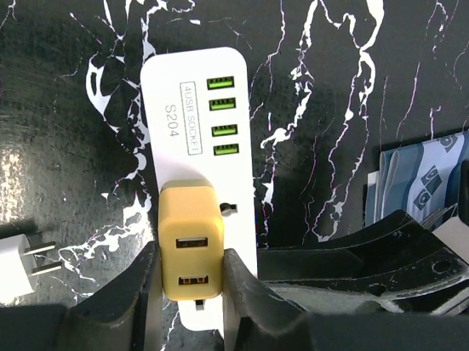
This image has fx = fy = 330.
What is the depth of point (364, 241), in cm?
21.2
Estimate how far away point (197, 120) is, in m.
0.161
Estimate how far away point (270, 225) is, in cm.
23.9
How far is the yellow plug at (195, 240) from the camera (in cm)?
12.7
